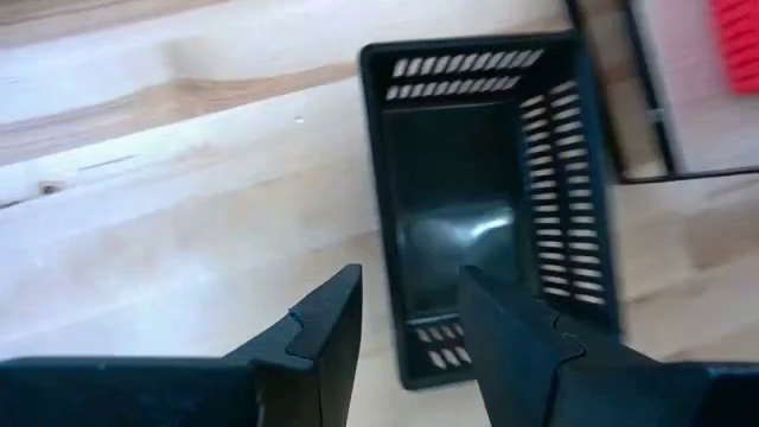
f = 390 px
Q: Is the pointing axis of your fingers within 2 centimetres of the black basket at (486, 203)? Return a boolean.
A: False
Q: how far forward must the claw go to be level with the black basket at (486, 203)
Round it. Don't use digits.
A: Twelve centimetres
